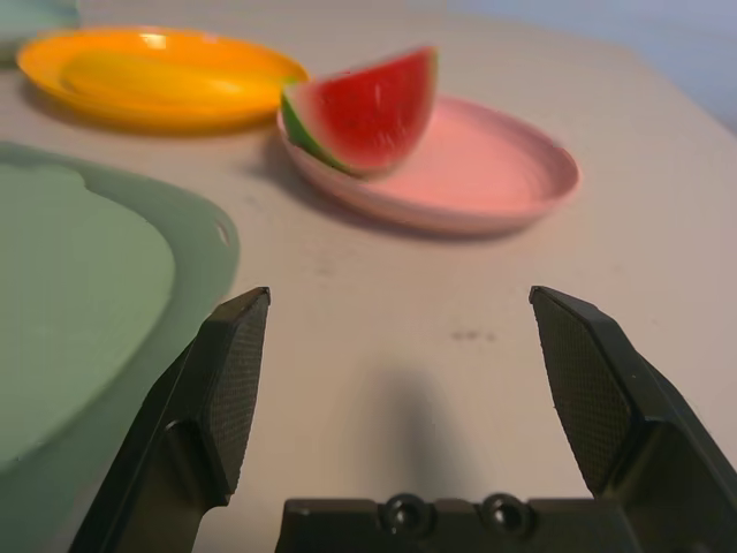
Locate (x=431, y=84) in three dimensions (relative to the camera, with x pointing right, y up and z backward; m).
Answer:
(0.044, 0.121, -0.285)

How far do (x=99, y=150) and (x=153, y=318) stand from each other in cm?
14.2

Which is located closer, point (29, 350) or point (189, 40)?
point (29, 350)

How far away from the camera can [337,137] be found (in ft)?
0.74

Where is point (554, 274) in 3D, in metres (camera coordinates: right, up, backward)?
(0.099, 0.001, -0.232)

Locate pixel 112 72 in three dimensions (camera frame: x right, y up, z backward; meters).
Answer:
(-0.155, 0.126, -0.277)

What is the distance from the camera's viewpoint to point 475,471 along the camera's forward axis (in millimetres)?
145

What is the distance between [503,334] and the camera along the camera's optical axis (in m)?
0.20

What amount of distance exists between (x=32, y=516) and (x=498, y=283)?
192mm

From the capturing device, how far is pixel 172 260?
0.19 meters

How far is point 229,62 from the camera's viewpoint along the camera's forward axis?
360mm

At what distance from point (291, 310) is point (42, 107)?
0.755 feet

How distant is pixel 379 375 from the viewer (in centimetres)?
16.8

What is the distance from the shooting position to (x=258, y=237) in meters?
0.22

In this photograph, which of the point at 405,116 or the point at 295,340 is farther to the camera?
the point at 405,116

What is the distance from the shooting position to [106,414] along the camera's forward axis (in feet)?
0.45

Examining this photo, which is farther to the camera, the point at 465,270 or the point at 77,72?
the point at 77,72

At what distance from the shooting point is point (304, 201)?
0.816ft

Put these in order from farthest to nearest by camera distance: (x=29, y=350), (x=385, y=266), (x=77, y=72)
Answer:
(x=77, y=72) > (x=385, y=266) > (x=29, y=350)

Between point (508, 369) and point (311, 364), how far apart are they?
0.256 feet

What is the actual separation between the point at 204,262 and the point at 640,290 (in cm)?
21.5

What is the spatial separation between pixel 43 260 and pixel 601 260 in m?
0.27

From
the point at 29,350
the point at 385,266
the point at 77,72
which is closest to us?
the point at 29,350
